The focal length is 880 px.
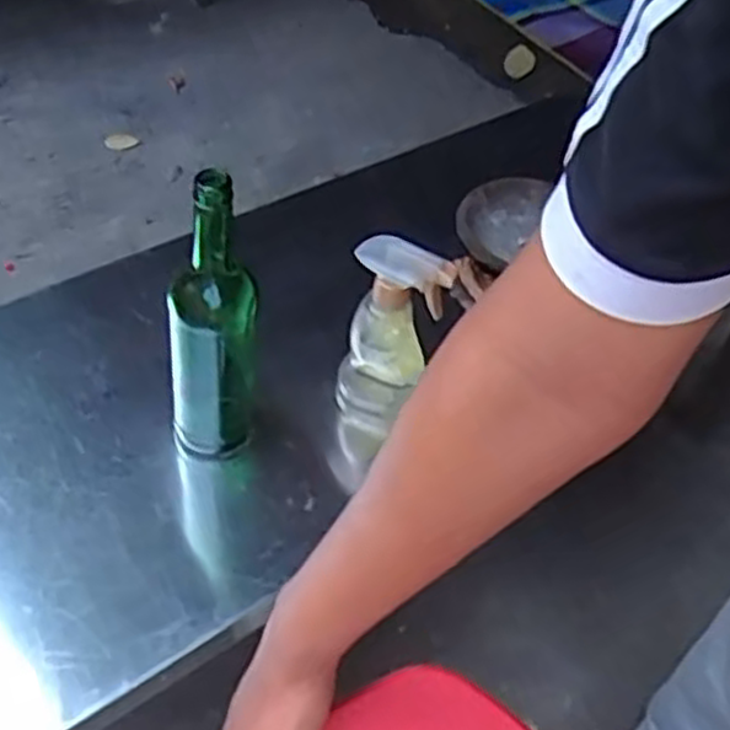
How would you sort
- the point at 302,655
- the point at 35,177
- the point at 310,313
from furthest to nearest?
the point at 35,177, the point at 310,313, the point at 302,655

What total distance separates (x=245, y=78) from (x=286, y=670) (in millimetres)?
1508

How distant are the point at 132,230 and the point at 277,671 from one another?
109.6cm

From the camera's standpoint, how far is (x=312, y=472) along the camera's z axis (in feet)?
2.53

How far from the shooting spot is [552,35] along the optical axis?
6.713ft

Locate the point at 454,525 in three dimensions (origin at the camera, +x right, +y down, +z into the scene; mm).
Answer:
(40, 72, 411)

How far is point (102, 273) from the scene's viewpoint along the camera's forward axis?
873 millimetres

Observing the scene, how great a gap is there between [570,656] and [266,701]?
630 mm

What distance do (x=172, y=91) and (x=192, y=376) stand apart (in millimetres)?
1210

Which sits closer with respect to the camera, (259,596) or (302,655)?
(302,655)

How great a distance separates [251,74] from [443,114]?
16.24 inches

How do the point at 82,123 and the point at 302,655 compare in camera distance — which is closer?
the point at 302,655

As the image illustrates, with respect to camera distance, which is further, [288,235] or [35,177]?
[35,177]

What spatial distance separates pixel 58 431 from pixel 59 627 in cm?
17.4

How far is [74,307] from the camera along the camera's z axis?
0.83 meters

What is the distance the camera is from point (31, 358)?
0.79m

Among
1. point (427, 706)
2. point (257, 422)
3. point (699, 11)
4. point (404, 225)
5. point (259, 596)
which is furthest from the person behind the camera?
point (404, 225)

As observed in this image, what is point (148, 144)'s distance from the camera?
1598 mm

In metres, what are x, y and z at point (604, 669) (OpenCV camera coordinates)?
(0.270, 0.342, 1.051)

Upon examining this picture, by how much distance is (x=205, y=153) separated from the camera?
1.60m

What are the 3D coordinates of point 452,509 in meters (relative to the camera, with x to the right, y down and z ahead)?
(0.039, 0.063, 0.404)

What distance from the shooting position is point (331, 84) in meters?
1.84

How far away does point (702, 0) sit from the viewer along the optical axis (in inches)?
10.31
